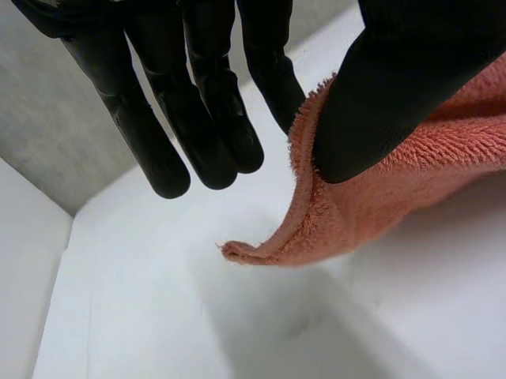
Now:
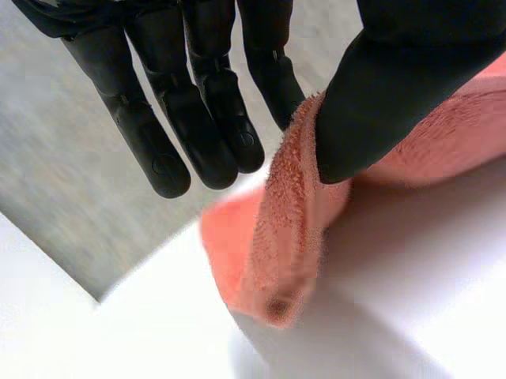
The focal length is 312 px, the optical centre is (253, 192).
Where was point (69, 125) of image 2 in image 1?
[32, 52]
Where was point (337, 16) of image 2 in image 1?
out of view
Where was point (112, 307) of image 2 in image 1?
[86, 220]
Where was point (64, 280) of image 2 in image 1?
[40, 197]
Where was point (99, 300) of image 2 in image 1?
[72, 214]
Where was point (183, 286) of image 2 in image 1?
[147, 204]
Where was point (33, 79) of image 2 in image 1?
out of view
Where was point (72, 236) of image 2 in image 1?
[43, 159]
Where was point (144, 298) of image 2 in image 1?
[114, 213]
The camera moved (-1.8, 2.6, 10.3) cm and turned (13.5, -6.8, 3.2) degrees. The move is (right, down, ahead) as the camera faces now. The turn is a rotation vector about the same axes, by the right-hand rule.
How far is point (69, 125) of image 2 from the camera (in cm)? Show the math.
In image 1: (32, 52)
Lens distortion: small
Corrected for the turn = (32, 52) rotated by (-13.5, 6.8, -3.2) degrees = (91, 149)
Disparity in y = 149 - 125 = 24 px
Pixels from centre = 149 - 192 = -43 px
Depth = (focal length * move down - pixels from centre * move ahead) / disparity = (312 * 2.6 - (-43) * 10.3) / 24 = (811.2 - (-442.9)) / 24 = 1254.1 / 24 = 52.3 cm
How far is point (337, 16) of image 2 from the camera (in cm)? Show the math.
In image 1: out of view, so can't triangulate
Depth by eye ~ 64.1 cm
